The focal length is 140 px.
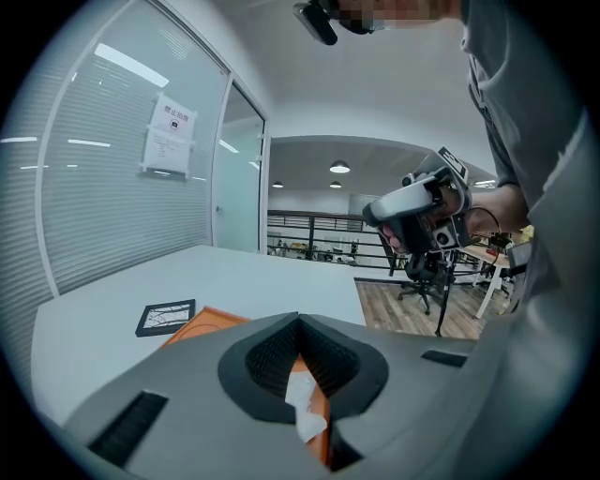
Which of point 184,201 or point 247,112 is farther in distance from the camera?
point 247,112

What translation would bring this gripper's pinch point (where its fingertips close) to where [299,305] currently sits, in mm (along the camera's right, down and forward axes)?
(-10, 140, 284)

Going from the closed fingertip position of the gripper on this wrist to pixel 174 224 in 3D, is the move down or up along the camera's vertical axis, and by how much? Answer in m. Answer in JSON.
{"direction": "up", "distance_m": 0.151}

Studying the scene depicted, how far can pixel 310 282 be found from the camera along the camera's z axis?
531 mm

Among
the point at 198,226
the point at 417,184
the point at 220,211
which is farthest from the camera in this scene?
the point at 220,211

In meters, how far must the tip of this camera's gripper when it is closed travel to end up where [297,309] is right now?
0.300

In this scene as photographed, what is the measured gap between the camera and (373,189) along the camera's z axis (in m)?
4.937

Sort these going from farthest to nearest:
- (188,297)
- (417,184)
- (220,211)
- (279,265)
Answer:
1. (220,211)
2. (279,265)
3. (188,297)
4. (417,184)

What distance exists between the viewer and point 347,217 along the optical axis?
6.781 ft

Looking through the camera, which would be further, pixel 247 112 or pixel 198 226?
pixel 247 112

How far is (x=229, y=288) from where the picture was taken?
1.452 ft

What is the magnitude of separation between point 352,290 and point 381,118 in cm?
244.1

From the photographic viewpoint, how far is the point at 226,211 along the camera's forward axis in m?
1.332

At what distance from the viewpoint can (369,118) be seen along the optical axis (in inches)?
61.53

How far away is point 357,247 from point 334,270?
192.1 cm

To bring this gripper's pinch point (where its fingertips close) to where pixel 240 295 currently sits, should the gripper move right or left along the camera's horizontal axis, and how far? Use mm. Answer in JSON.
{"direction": "left", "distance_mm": 198}

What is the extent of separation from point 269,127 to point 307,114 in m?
0.595

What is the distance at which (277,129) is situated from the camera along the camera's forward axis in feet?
6.028

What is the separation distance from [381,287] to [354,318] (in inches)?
73.10

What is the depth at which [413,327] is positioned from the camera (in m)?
1.040

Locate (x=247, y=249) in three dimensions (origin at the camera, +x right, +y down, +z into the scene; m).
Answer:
(-0.723, 0.140, 1.851)

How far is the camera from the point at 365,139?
169.0cm

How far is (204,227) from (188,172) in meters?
0.440

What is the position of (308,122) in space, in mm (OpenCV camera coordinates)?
(128, -1736, 1738)

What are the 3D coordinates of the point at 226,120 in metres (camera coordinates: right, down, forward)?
(-0.712, -1.153, 1.032)

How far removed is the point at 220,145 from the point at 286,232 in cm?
187.4

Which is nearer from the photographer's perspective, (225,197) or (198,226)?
(198,226)
